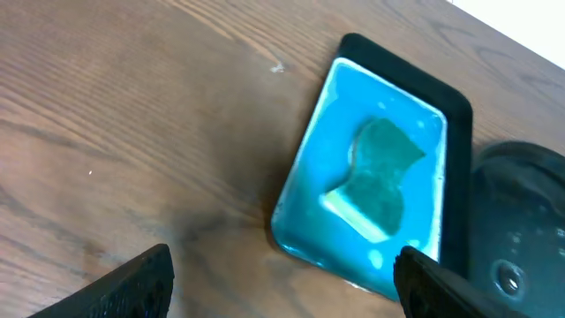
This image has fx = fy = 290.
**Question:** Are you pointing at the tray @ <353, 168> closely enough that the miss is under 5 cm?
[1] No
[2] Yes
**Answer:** [1] No

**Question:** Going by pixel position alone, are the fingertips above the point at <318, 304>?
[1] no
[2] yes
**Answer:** [2] yes

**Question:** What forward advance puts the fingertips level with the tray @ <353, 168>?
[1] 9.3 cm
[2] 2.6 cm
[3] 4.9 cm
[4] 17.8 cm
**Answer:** [4] 17.8 cm

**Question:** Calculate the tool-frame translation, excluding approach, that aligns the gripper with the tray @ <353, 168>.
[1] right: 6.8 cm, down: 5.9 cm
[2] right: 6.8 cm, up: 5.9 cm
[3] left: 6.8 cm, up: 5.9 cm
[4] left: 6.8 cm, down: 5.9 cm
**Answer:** [1] right: 6.8 cm, down: 5.9 cm

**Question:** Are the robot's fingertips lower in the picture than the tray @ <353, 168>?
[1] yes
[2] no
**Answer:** [1] yes

